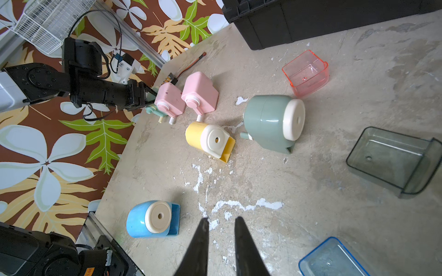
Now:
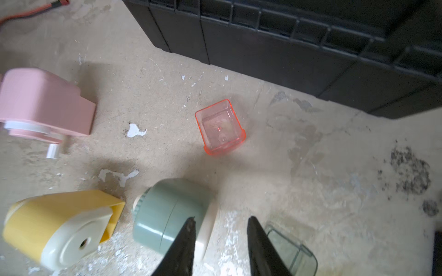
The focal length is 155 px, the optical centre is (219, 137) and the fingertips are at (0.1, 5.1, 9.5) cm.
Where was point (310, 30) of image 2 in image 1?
out of view
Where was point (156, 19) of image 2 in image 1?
[254, 26]
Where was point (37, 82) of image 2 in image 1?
[198, 76]
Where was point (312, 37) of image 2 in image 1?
out of view
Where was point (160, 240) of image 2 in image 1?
[259, 122]
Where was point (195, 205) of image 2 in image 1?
[280, 98]
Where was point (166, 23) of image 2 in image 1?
[260, 24]
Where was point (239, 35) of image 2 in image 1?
out of view
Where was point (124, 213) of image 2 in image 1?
[234, 148]
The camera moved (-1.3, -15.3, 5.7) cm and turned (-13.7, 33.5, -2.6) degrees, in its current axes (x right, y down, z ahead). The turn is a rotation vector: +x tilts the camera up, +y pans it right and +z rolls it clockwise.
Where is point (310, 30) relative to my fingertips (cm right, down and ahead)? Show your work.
In image 1: out of view, so can't triangulate
Estimated depth ≈ 13.4 cm
Right of the camera ≈ 7.9 cm
Down from the camera ≈ -8.6 cm
From the fingertips = (right, down, depth) - fingertips = (7.9, -8.6, 13.4) - (0.1, 5.1, 9.5) = (7.8, -13.7, 3.9) cm
Between the fingers? no
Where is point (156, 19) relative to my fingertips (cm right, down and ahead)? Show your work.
In image 1: (254, 26)
Lens distortion: small, but non-square pixels can throw off triangulation
Estimated depth ≈ 19.7 cm
Right of the camera ≈ -8.1 cm
Down from the camera ≈ -14.0 cm
From the fingertips = (right, down, depth) - fingertips = (-8.1, -14.0, 19.7) - (0.1, 5.1, 9.5) = (-8.2, -19.1, 10.2) cm
Between the fingers? no
